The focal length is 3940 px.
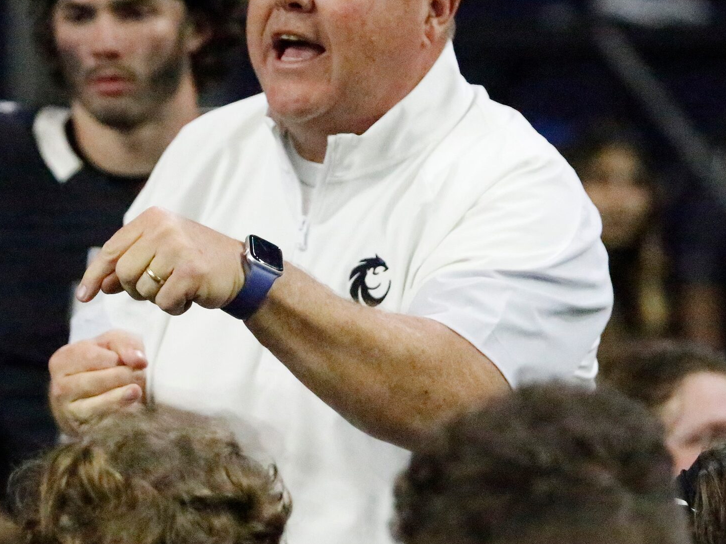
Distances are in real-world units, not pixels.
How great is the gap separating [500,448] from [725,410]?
376 centimetres

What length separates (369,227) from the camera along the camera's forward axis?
234 inches

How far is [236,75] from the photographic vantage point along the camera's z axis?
657 inches

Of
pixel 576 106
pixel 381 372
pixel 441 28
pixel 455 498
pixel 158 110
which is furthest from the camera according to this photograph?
pixel 576 106

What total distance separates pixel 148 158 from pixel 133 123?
0.11m

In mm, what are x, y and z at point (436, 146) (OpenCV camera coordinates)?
(113, -192, 6042)

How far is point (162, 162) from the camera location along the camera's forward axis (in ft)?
21.9

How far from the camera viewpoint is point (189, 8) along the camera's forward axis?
8407 millimetres

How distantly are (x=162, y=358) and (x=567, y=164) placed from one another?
0.70 meters

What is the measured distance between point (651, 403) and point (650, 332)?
389 cm

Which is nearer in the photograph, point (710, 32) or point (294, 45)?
point (294, 45)

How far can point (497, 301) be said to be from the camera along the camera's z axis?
18.1 ft

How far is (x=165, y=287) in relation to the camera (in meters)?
5.08

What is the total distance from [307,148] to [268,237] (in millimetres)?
194

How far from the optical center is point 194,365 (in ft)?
19.8

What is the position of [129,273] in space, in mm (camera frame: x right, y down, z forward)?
(-302, 3, 5093)

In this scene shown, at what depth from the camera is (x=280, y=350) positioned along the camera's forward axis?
5312 mm

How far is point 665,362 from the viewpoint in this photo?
8.02 m

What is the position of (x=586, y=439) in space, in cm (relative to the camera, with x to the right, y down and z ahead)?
(23, 17, 408)

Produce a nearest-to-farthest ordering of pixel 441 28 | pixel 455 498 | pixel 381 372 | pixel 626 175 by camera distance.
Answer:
pixel 455 498 → pixel 381 372 → pixel 441 28 → pixel 626 175

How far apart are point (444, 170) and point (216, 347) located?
451 mm

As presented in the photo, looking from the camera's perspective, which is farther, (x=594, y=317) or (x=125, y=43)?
(x=125, y=43)

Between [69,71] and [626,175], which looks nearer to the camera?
[69,71]
